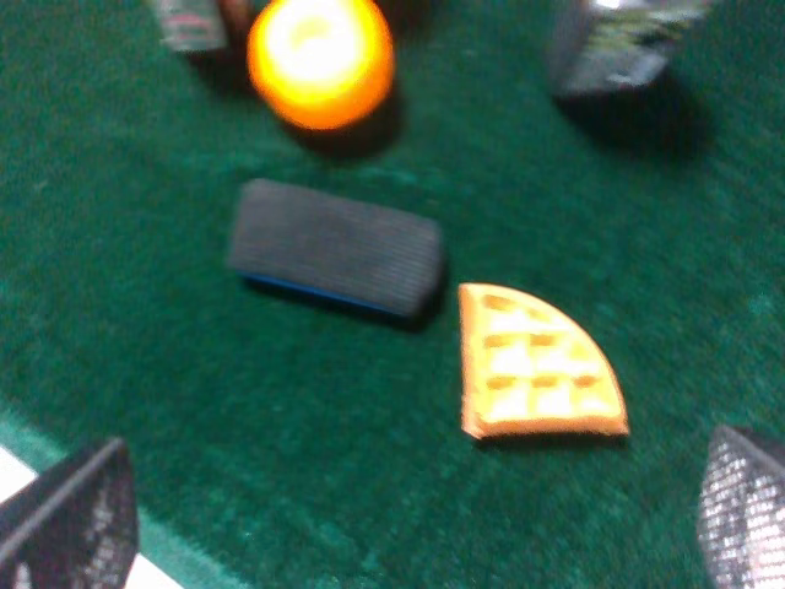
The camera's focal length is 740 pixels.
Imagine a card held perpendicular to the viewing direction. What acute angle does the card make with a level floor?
10 deg

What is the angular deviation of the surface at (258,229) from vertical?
84 deg

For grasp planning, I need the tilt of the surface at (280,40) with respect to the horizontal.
9 deg

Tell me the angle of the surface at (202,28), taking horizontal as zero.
88 deg

